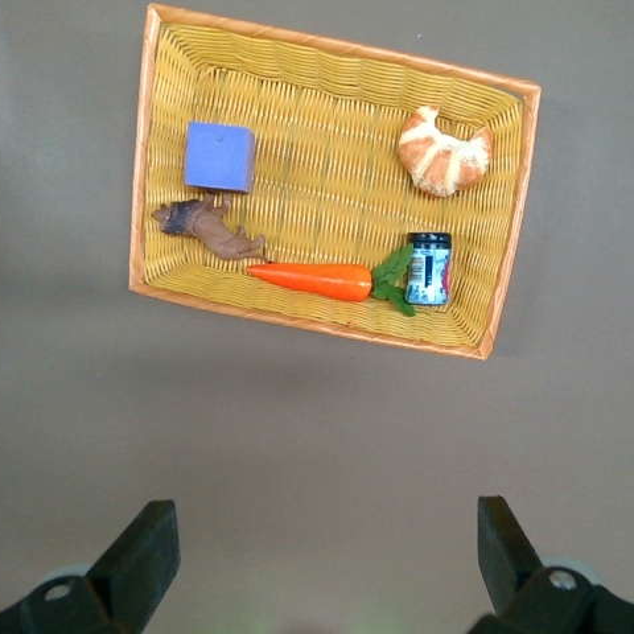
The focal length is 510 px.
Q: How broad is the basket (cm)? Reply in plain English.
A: About 39.5 cm, judging by the image.
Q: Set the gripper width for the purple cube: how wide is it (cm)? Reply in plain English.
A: Roughly 6.5 cm.
